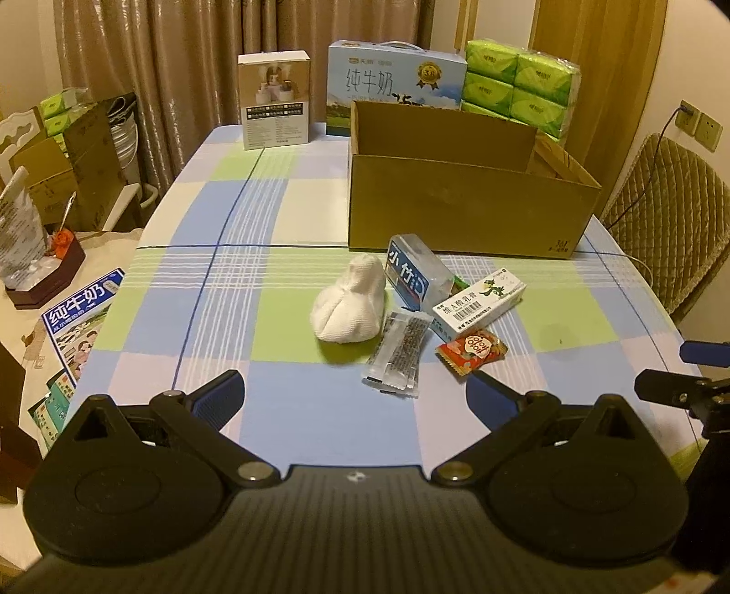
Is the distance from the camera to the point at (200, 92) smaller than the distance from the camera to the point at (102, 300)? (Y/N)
N.
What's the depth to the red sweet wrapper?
30.6cm.
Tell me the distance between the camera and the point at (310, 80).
53.6cm.
